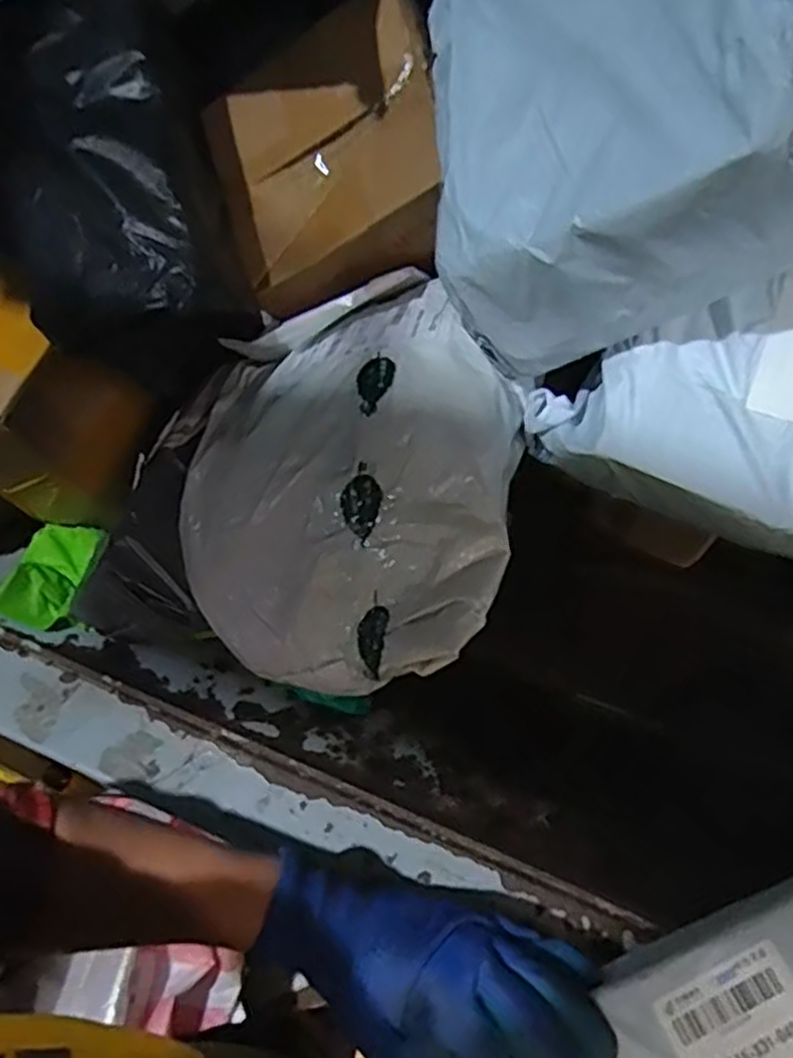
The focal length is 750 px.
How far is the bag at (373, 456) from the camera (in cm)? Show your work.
Edges: (373, 281), (373, 693)
Actual size ≈ 28.3 cm
Size in the image = 693 − 281 = 412 px
Distance = focal length × actual size ÷ size in the image = 750 × 28.3 ÷ 412 = 51.5 cm
